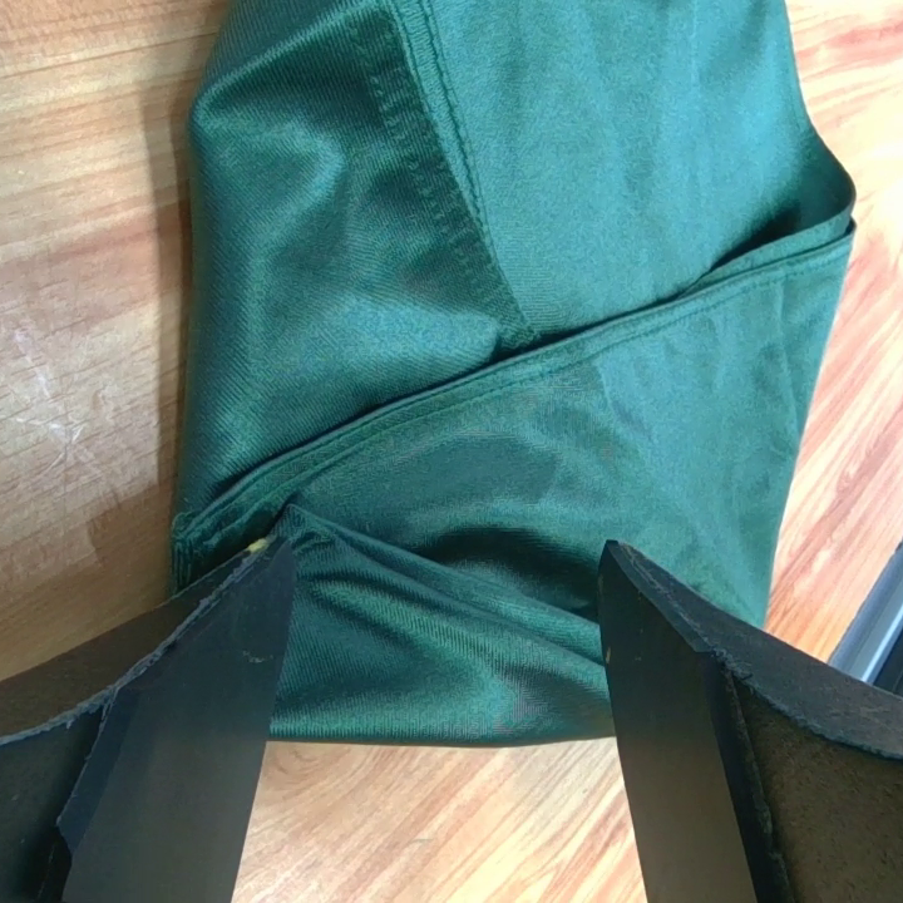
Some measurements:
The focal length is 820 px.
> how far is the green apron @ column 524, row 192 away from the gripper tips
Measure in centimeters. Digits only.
9.7
